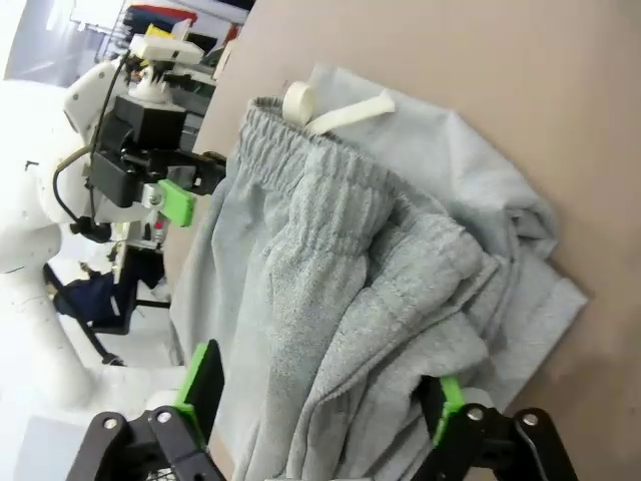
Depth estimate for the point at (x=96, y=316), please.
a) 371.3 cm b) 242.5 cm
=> b
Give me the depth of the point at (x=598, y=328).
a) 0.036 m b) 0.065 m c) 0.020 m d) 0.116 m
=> d
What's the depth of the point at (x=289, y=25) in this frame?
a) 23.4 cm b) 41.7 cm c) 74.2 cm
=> b
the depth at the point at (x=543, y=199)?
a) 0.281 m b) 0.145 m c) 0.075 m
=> b
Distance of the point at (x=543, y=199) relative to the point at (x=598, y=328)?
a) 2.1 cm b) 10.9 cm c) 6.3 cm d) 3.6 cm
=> c
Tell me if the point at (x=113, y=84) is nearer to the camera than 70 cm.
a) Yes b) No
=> a
